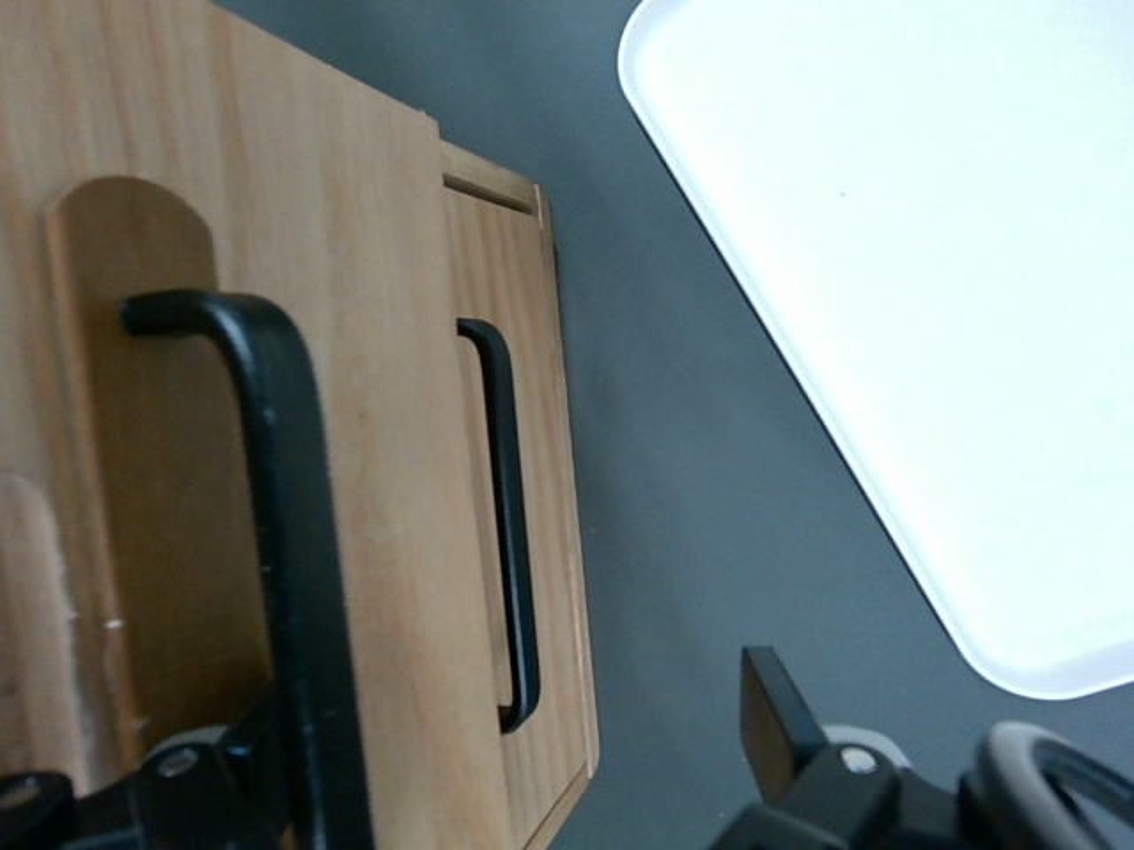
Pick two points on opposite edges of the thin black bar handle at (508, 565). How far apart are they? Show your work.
True size ≈ 16.0 cm
Edge pixels: (482, 320), (525, 720)
Size in the image = √((525 − 482)² + (720 − 320)²) = 402 px
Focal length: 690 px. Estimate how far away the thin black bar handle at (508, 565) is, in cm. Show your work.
Depth = focal length × true size / size in the image = 690 × 16.0 / 402 = 27.5 cm
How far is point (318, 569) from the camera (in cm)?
11.8
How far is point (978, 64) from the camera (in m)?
0.29
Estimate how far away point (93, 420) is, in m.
0.12
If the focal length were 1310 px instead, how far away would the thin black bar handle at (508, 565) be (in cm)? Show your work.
Depth = focal length × true size / size in the image = 1310 × 16.0 / 402 = 52.1 cm
